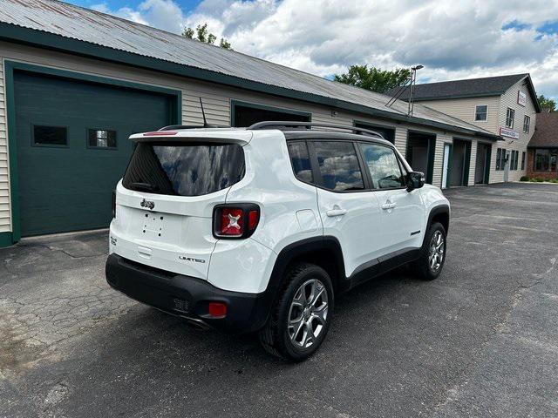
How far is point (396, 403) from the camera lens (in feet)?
8.64

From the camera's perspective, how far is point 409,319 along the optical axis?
4.00 metres

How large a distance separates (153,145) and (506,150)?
110 ft

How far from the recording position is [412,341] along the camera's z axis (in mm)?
3508

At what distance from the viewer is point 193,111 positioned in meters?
8.66

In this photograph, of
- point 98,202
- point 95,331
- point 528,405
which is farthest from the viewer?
point 98,202

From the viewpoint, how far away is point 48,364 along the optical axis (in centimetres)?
308

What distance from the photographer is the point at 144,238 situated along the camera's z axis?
3.02 meters

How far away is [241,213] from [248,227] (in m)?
0.10

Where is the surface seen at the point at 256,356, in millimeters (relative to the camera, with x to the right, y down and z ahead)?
(-178, 1185, 3227)

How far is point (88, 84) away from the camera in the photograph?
712 centimetres

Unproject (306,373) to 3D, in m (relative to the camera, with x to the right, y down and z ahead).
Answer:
(0.20, 1.22, 2.99)

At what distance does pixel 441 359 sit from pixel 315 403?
120 cm

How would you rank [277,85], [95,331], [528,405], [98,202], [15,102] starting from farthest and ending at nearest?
[277,85]
[98,202]
[15,102]
[95,331]
[528,405]

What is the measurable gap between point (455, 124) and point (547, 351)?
21293 mm

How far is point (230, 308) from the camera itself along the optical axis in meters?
2.62

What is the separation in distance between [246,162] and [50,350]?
2266 millimetres

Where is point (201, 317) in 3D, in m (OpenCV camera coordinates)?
(-0.51, 0.72, 2.66)

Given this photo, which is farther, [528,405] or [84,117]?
[84,117]

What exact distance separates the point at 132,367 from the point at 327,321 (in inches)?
61.3

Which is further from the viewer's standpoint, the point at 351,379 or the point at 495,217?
the point at 495,217

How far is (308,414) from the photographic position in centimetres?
252

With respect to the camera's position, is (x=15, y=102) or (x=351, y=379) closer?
(x=351, y=379)
